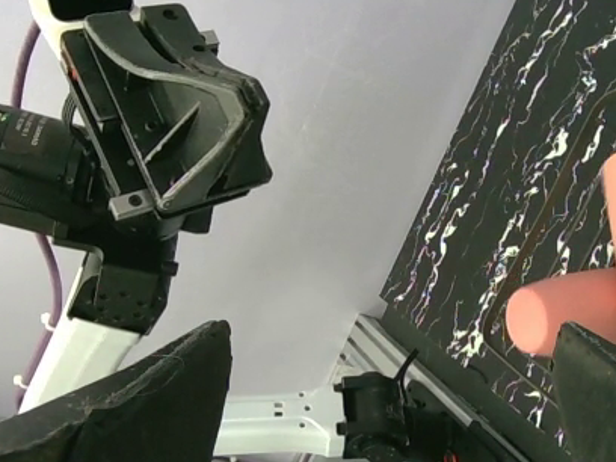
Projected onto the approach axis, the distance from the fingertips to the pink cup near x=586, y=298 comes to 19.4 centimetres.
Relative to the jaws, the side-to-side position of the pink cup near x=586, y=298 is 15.8 centimetres right.
